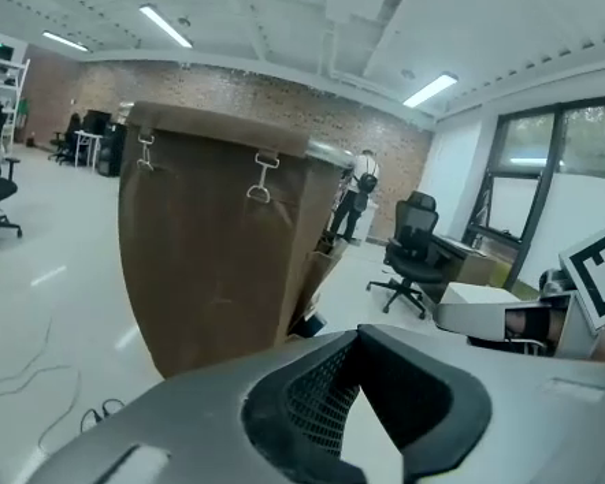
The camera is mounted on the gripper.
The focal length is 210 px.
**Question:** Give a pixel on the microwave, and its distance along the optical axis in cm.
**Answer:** not in this picture

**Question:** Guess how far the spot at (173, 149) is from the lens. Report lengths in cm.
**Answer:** 25.3

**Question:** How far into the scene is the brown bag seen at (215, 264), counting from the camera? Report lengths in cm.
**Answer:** 32.7

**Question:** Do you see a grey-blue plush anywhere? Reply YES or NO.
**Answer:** NO

